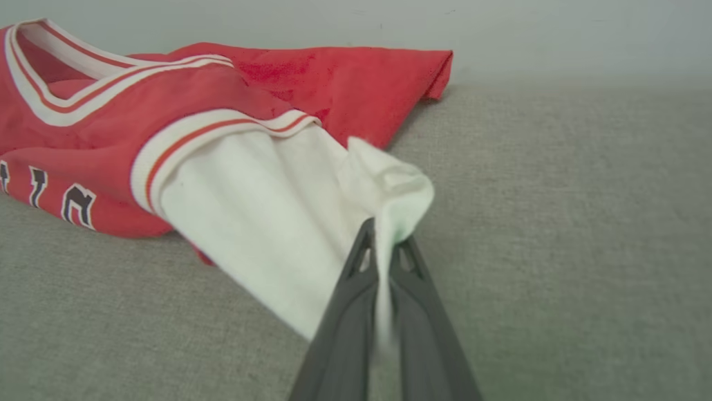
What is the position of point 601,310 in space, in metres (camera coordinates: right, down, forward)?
(0.093, 0.042, 0.119)

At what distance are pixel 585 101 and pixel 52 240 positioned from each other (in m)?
0.312

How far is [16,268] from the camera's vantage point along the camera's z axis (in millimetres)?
175

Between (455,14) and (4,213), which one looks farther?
(455,14)

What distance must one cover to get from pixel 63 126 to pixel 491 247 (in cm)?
22.4

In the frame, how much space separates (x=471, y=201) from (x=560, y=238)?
4.2 cm

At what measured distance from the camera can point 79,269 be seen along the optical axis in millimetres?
168

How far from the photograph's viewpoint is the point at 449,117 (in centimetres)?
20.1

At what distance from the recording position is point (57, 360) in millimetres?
142

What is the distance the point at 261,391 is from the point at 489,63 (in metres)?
0.368

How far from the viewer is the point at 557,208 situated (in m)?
0.148

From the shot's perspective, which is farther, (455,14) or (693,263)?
(455,14)

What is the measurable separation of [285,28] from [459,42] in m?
0.187

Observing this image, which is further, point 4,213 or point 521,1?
point 521,1

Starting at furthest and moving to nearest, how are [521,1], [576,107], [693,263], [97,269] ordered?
[521,1]
[576,107]
[97,269]
[693,263]

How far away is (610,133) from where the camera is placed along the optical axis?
0.174 m

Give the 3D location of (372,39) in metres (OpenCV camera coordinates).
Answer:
(0.018, -0.173, 0.364)

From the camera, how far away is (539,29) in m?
0.319

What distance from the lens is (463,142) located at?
0.184 meters

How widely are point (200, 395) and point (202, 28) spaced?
0.398 m

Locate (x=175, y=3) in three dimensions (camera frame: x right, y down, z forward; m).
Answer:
(-0.195, -0.214, 0.377)

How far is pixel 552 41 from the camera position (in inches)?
12.80

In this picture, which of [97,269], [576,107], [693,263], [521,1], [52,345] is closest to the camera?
[693,263]
